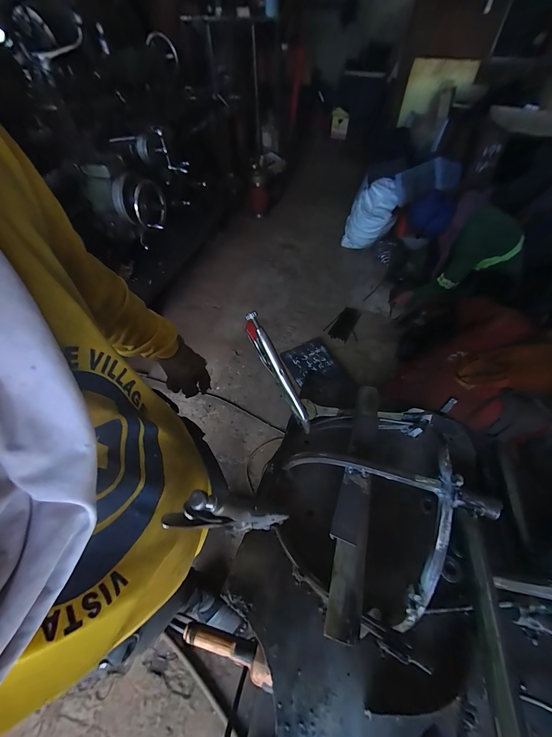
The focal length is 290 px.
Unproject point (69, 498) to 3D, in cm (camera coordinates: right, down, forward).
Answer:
(-10.3, 6.5, 14.6)

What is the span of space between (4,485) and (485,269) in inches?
76.34

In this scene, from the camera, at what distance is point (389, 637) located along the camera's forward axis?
289 mm

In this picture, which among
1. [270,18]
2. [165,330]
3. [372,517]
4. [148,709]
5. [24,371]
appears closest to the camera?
[24,371]

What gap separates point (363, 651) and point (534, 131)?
7.339 feet

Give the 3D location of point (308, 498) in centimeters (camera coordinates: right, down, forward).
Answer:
(4.4, 17.4, 39.4)

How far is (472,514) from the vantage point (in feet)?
1.210

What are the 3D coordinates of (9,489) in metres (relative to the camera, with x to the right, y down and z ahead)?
(-0.127, 0.058, 0.140)

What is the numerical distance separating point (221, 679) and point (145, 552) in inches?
39.88

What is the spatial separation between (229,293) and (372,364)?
1.078 meters

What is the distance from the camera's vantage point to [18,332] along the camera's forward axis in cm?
13.2

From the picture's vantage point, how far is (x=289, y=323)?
185.6 centimetres

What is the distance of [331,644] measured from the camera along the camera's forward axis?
0.304 metres

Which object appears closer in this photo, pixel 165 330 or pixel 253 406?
pixel 165 330

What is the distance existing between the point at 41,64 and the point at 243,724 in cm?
214.5

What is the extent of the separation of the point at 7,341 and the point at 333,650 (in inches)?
15.33

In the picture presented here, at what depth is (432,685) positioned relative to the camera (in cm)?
28.6

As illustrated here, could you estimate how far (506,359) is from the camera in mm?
839

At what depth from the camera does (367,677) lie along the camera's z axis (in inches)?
11.48

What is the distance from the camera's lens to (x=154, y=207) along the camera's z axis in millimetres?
1316

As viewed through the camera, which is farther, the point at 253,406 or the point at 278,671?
the point at 253,406

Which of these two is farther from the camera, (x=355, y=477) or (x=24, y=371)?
(x=355, y=477)

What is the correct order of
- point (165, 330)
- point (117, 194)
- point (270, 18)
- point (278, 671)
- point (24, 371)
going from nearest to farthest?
point (24, 371) → point (278, 671) → point (165, 330) → point (117, 194) → point (270, 18)
